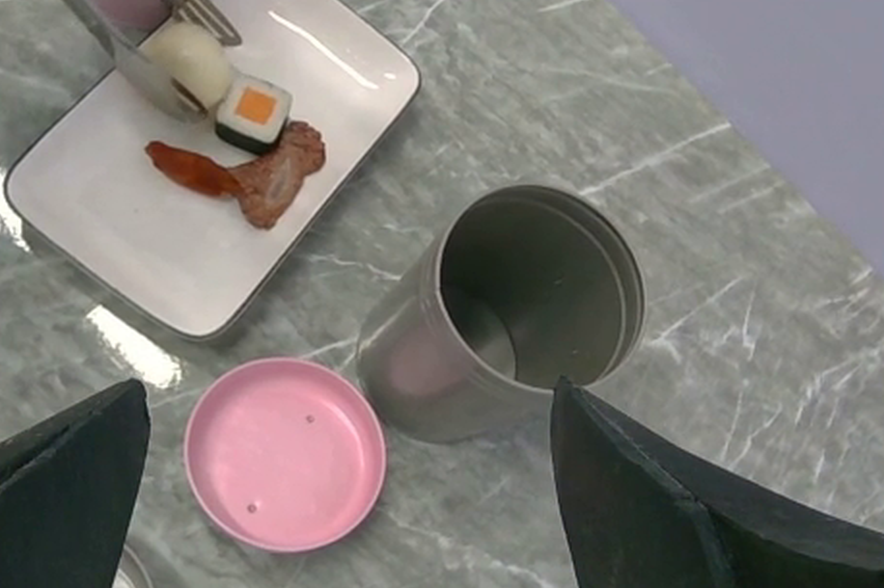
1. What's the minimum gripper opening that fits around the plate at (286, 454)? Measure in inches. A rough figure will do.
about 4 inches
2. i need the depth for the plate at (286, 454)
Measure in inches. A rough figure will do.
about 17 inches
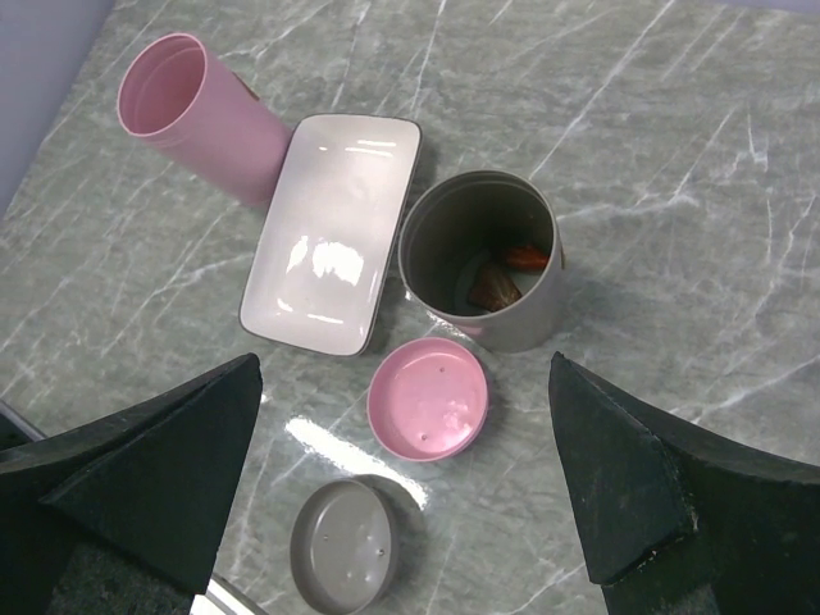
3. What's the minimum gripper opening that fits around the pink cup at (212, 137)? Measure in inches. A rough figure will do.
about 4 inches
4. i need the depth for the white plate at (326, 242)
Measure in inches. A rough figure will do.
about 21 inches
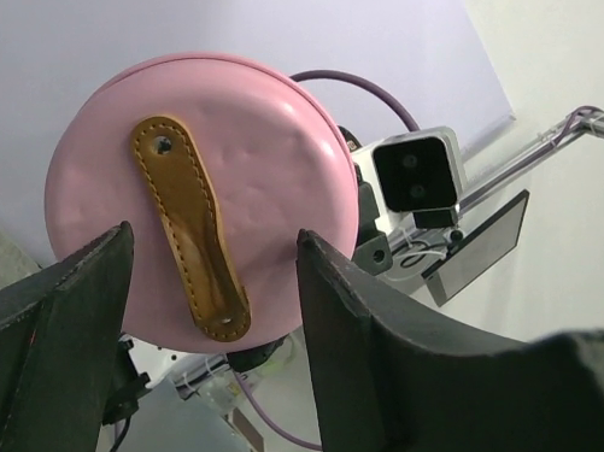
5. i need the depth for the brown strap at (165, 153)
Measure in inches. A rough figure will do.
about 6 inches
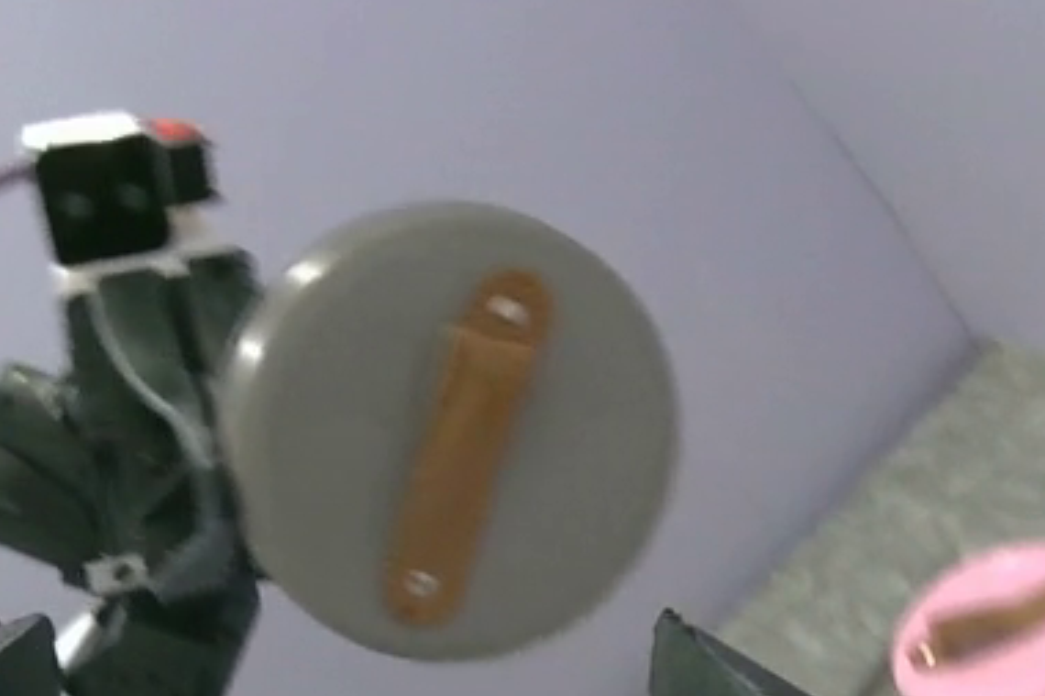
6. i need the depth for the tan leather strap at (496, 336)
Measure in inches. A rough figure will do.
about 9 inches
